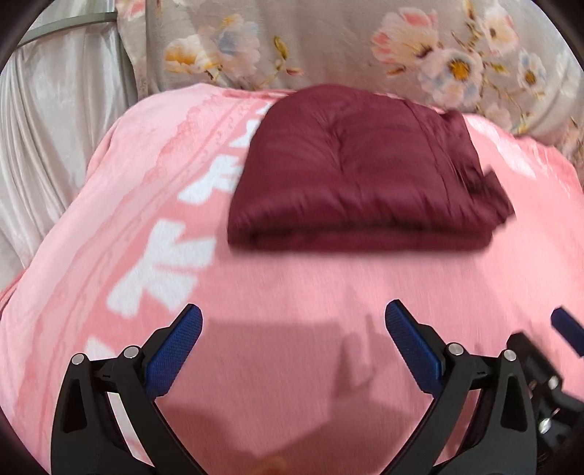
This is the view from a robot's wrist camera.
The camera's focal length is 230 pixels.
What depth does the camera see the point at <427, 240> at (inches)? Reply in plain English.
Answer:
From the viewpoint of this photo, the point at <427, 240> is 6 inches away.
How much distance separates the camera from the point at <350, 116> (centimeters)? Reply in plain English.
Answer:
The point at <350, 116> is at a depth of 20 centimeters.
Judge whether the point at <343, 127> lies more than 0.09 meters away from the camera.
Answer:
yes
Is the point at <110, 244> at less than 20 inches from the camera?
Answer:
yes
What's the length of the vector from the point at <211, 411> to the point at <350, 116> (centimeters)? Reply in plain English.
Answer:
From the point at <211, 411> to the point at <350, 116> it is 26 centimeters.
